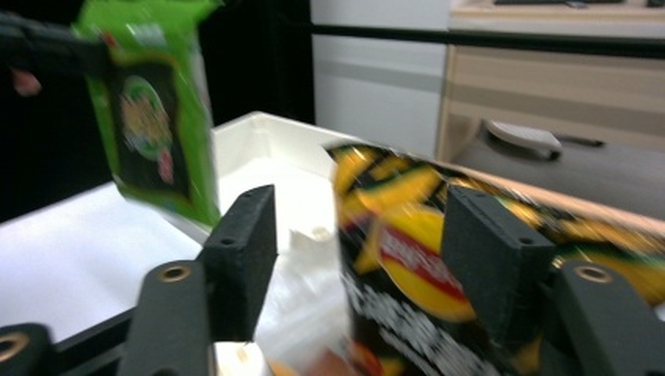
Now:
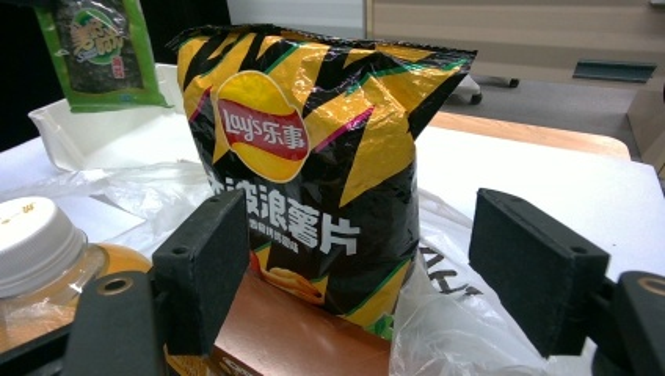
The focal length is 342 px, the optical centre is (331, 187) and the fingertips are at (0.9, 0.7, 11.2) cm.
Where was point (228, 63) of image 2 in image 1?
[402, 193]
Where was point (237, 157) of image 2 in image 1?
[388, 276]
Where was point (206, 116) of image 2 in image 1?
[361, 230]
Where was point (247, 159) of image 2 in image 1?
[399, 280]
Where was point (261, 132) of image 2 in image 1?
[426, 265]
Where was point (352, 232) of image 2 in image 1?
out of view
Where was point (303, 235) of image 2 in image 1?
[454, 375]
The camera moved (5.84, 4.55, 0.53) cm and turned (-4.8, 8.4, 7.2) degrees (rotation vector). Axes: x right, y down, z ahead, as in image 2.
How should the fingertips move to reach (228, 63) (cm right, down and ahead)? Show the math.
In image 1: (402, 193)
Lens distortion: small
Corrected for the turn = (402, 193) rotated by (4.8, -8.4, -7.2) degrees = (350, 159)
Shift in x = 350 − 228 = 122 px
Pixels from centre = 350 − 331 = 19 px
Depth = (focal length × move right − pixels from centre × move ahead) / shift = (342 × 5.84 − 19 × 0.53) / 122 = (1997.28 − 10.07) / 122 = 1987.21 / 122 = 16.3 cm
Right of the camera = (x − centre x) × depth / focal length = (228 − 331) × 16.3 / 342 = -4.9 cm
Down from the camera = (y − centre y) × depth / focal length = (63 − 187) × 16.3 / 342 = -5.9 cm
Offset = (right, down, depth) − fingertips = (-4.9, -5.9, 16.3) − (0.9, 0.7, 11.2) = (-5.8, -6.6, 5.1) cm
Between the fingers? no
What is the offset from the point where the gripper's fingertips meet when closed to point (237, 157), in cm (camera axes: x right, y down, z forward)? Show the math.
In image 1: (388, 276)
Lens distortion: small
Corrected for the turn = (388, 276) rotated by (4.8, -8.4, -7.2) degrees = (345, 240)
Shift in x = 345 − 237 = 108 px
Pixels from centre = 345 − 331 = 14 px
Depth = (focal length × move right − pixels from centre × move ahead) / shift = (342 × 5.84 − 14 × 0.53) / 108 = (1997.28 − 7.42) / 108 = 1989.86 / 108 = 18.4 cm
Right of the camera = (x − centre x) × depth / focal length = (237 − 331) × 18.4 / 342 = -5.1 cm
Down from the camera = (y − centre y) × depth / focal length = (157 − 187) × 18.4 / 342 = -1.6 cm
Offset = (right, down, depth) − fingertips = (-5.1, -1.6, 18.4) − (0.9, 0.7, 11.2) = (-6.0, -2.3, 7.2) cm
Between the fingers? no
